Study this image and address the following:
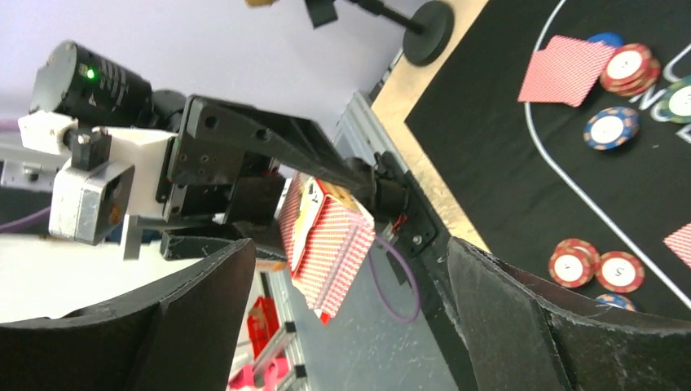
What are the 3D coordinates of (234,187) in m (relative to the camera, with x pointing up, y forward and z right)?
(0.010, 0.271, -0.090)

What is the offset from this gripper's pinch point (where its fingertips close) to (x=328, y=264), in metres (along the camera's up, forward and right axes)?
(-0.011, 0.059, -0.012)

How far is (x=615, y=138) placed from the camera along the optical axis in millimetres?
344

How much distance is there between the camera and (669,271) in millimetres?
311

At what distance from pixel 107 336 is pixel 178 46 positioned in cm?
65.8

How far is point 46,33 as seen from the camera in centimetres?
52.8

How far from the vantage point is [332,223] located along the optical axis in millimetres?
212

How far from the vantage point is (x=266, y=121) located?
25.0cm

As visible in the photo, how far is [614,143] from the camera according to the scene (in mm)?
343

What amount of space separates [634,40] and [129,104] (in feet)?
1.537

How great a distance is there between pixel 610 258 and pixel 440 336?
0.246 meters

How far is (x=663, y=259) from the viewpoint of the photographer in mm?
315

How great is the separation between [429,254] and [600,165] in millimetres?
256

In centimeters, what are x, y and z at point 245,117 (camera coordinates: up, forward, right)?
(5.2, 22.3, -6.7)

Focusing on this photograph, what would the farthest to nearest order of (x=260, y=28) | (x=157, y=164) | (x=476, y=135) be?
(x=260, y=28)
(x=476, y=135)
(x=157, y=164)

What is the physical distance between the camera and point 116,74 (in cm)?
24.9

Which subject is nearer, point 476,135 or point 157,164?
point 157,164

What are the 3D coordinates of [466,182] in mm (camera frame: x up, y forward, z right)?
(25, 506, 164)

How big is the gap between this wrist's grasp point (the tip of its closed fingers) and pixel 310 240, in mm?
86

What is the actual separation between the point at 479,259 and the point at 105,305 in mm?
102

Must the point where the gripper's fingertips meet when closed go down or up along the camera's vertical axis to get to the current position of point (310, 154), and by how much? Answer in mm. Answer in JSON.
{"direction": "up", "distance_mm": 59}

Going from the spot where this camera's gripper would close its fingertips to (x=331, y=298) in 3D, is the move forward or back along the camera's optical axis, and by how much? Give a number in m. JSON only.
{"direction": "forward", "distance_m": 0.061}

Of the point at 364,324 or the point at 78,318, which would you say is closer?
the point at 78,318

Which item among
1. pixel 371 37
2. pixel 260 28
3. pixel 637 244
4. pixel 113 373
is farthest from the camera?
pixel 371 37

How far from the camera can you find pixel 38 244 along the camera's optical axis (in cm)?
213.1

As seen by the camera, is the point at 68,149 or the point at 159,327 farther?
the point at 68,149

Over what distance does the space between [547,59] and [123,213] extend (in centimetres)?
46.7
